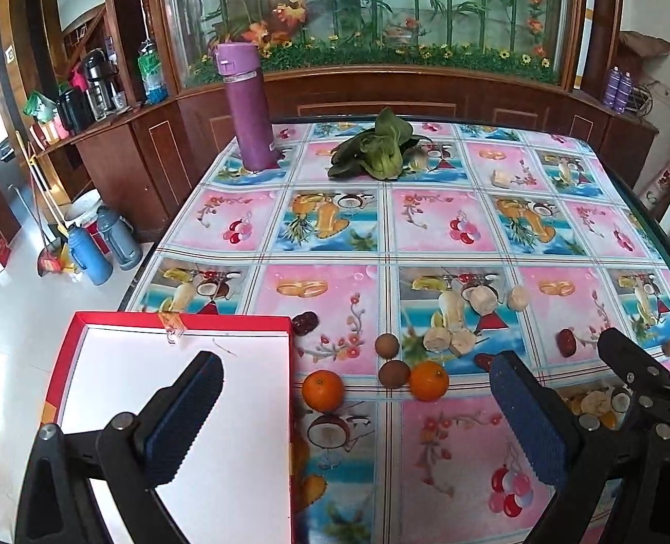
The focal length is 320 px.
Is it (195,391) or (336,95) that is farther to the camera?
(336,95)

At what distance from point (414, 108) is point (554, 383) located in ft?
4.046

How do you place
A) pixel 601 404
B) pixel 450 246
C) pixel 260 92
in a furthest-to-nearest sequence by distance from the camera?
pixel 260 92
pixel 450 246
pixel 601 404

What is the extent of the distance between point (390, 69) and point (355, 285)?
3.613 feet

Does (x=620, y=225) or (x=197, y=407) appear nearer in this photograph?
(x=197, y=407)

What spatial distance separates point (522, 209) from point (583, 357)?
0.785ft

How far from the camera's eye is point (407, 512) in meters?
0.179

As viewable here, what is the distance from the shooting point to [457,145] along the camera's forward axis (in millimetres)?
506

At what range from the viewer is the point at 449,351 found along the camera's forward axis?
0.881 ft

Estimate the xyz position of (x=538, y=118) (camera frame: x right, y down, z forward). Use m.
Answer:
(0.934, -0.710, 1.113)

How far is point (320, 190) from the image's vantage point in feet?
1.472

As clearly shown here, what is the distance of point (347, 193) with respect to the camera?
0.438m

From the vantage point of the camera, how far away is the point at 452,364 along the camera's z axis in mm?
260

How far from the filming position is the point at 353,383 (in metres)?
0.259

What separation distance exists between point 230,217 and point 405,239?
0.791 ft

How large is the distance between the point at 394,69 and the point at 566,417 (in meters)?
1.304

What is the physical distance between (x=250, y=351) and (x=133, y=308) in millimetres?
162

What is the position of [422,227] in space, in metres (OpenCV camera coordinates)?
(0.108, -0.056, 0.382)

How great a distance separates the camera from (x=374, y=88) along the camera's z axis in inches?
43.57

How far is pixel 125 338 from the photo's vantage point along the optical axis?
0.283 m

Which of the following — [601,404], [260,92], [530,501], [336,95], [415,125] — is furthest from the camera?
[336,95]

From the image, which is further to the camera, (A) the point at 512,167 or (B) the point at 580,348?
(A) the point at 512,167

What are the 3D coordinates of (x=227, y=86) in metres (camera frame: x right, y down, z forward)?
(-0.168, -0.279, 0.400)
